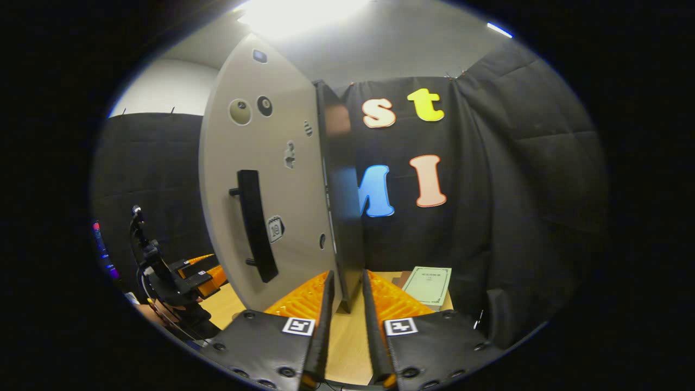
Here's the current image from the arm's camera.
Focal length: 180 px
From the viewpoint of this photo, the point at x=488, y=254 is 23.5 inches away.
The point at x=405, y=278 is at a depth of 25.4 inches.
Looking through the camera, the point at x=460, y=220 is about 28.7 inches away.
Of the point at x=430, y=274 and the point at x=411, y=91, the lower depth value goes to the point at x=430, y=274.
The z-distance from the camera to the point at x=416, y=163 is 32.3 inches.
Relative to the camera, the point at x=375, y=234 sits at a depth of 35.1 inches.
